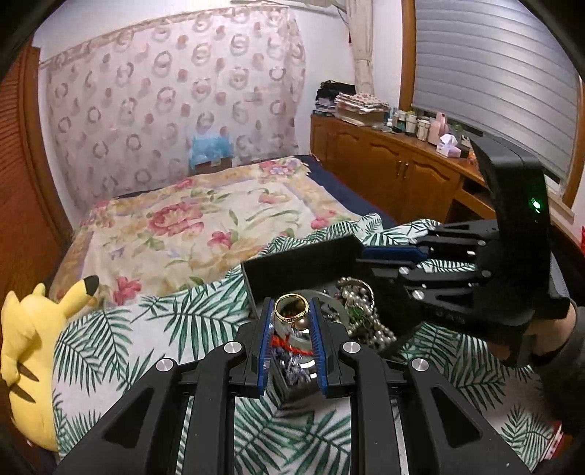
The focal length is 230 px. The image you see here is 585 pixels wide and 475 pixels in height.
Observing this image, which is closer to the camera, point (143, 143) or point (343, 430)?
point (343, 430)

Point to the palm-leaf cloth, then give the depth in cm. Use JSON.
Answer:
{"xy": [165, 329], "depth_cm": 20.9}

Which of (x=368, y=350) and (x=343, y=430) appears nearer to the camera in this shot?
(x=368, y=350)

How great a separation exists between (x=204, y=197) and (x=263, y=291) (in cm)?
94.7

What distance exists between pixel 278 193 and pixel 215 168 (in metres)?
0.846

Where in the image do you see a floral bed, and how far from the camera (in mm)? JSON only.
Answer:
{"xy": [205, 215], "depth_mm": 904}

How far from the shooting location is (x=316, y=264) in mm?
242

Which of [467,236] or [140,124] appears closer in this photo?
[467,236]

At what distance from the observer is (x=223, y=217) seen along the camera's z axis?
892 mm

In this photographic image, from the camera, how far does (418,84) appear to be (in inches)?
48.33

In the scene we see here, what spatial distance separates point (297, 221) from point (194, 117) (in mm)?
1431

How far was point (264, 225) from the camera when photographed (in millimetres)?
841

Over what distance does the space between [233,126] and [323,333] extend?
200.0cm

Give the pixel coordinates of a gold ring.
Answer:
(291, 310)

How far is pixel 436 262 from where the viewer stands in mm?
292

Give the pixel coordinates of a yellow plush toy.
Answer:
(29, 350)

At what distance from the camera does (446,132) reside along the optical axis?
106.3 cm

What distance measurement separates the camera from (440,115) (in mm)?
1035

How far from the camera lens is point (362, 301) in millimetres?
221

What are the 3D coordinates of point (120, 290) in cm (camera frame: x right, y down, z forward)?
(-54.4, 13.3, 55.3)

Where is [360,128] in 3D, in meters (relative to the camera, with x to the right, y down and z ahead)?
(0.507, -0.890, 1.443)
